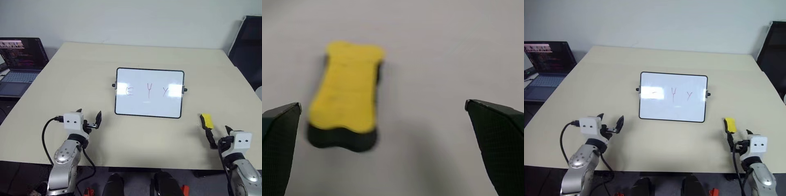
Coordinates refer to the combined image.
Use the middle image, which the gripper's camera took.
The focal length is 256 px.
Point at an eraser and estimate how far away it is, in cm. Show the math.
Position in the image: (346, 94)
Edges: (315, 93), (376, 99)
Size in pixels = sqrt((376 - 315)**2 + (99 - 93)**2) = 61 px
Actual size ~ 3.1 cm
Depth = focal length * actual size / size in pixels = 256 * 3.1 / 61 = 13.0 cm
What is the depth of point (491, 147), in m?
0.09
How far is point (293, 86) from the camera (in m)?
0.15
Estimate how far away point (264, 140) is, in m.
0.07
